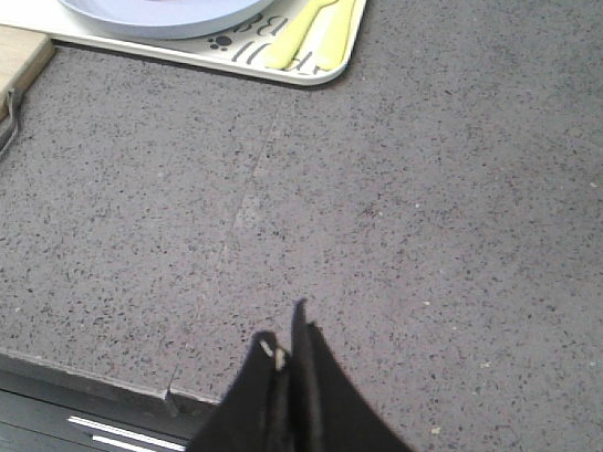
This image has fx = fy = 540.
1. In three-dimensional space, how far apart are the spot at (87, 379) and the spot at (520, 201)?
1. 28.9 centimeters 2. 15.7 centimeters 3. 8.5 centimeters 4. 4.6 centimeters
1.
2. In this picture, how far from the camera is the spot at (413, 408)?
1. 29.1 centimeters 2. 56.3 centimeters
1.
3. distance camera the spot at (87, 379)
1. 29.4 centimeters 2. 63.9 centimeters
1.
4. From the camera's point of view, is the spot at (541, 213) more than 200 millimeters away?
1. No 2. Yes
2.
